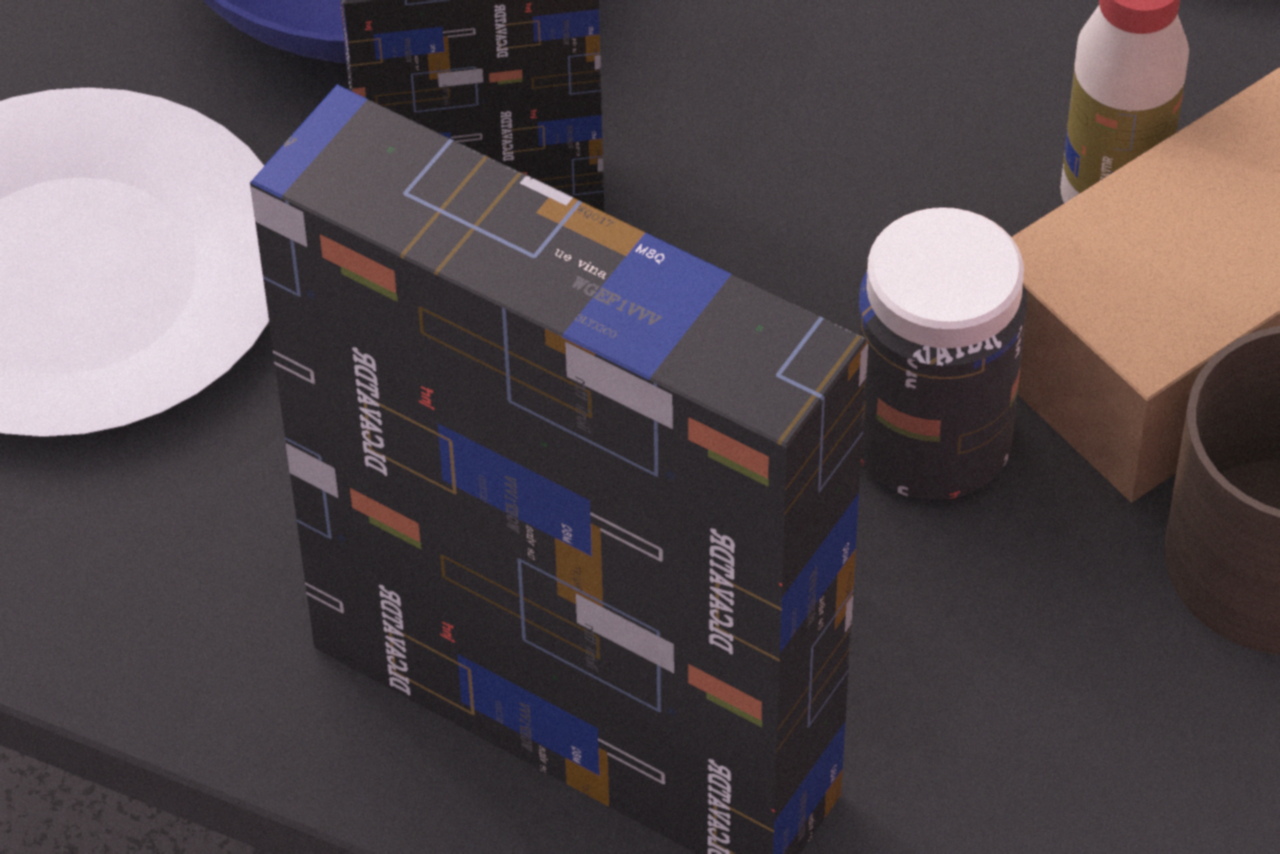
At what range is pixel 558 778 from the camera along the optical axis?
1.403 m

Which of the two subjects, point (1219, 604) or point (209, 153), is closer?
point (1219, 604)

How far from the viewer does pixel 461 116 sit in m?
1.467

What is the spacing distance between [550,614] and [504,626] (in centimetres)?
3.0

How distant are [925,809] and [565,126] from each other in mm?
294

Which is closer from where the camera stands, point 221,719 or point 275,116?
point 221,719

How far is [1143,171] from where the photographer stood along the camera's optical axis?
1.488 meters

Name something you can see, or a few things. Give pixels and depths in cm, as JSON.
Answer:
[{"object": "box", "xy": [565, 478], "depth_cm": 124.9}]

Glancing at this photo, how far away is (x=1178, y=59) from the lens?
1.488 meters

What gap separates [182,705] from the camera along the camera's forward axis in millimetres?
1425

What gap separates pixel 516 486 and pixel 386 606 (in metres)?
0.130

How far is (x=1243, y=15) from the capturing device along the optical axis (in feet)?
5.323

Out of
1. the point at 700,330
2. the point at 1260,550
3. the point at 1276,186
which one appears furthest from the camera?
the point at 1276,186

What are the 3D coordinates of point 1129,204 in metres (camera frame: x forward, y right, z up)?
(1.478, 0.185, 0.084)

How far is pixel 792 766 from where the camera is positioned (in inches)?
52.17

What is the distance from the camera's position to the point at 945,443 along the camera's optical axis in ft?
4.729

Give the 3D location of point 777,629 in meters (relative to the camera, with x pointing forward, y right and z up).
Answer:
(1.242, 0.044, -0.064)

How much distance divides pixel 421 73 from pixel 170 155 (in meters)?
0.165
